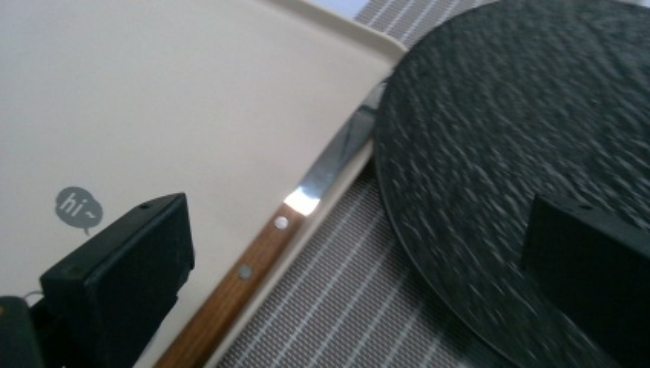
Need the closer of the wooden handle and the spot at pixel (101, 68) to the camera. Return JSON.
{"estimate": "wooden handle"}
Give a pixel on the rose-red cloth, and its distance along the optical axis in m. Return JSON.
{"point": null, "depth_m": null}
